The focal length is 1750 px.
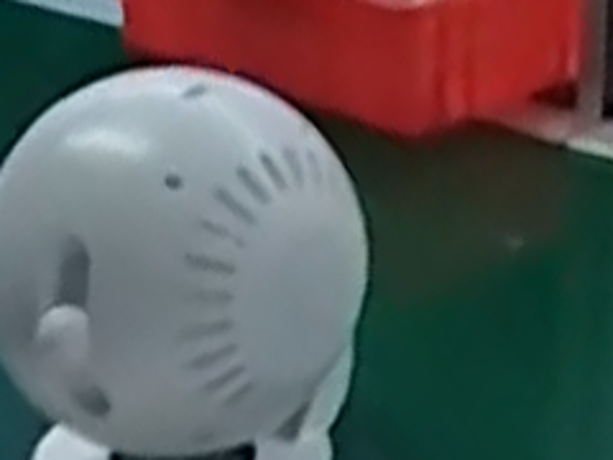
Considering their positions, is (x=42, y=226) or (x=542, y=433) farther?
(x=542, y=433)

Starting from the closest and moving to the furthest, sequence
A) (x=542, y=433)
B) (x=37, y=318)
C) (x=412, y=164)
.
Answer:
(x=37, y=318)
(x=412, y=164)
(x=542, y=433)

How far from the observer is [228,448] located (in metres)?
0.541

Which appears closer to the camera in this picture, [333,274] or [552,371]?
[333,274]

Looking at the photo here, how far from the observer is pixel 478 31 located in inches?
33.31

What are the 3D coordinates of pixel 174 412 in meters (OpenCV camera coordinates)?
(-0.038, 0.053, 0.510)

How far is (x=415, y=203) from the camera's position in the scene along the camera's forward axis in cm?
85.2

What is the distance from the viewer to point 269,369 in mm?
517

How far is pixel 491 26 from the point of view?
0.846 m

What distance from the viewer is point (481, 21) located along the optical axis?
843 millimetres

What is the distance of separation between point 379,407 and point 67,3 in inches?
18.06

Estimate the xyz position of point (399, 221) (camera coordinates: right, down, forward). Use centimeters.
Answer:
(4.6, -0.4, 85.5)

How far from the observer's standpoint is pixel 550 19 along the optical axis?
85.1 centimetres

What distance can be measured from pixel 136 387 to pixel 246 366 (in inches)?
1.29

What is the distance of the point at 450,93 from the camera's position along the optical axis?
0.858 meters

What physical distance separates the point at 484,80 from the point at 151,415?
39.7 cm

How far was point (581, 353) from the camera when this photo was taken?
3.015ft

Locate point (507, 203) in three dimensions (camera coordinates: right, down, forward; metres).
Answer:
(0.100, -0.013, 0.868)

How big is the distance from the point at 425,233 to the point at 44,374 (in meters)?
0.391

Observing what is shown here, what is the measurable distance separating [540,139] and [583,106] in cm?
4.0

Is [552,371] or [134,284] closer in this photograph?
[134,284]

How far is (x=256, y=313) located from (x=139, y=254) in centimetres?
3.8

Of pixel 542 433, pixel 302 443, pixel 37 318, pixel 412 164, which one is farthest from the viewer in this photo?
pixel 542 433
